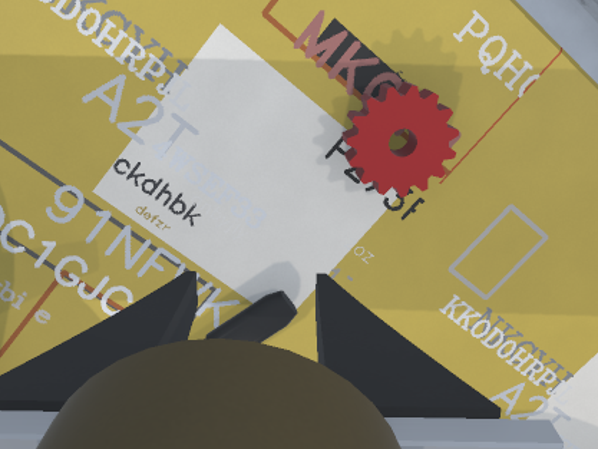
Estimate how far the USB stick at [258, 320] lies from the gear at [418, 147] in the physical scene. In m, please.
Answer:
0.088 m
Say how far pixel [425, 33] is from pixel [547, 360]. In m, please.
Answer:
0.149 m
Can you estimate how far pixel [440, 264] is from pixel [430, 241]? In m, please.
Answer:
0.011 m
So how far is pixel [525, 52] from pixel [286, 247]? In m, please.
Answer:
0.112 m
Range to the USB stick at [258, 320]? In m, please.
Answer:
0.221 m
How far away from the viewer does the gear at [418, 147] sit? In m, please.
Answer:
0.200 m
